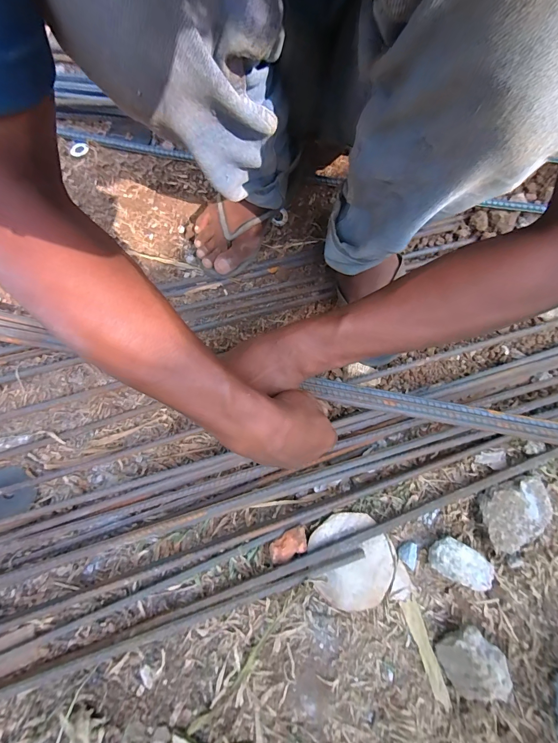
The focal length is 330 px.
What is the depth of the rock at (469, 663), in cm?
38.0
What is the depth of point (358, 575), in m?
0.412
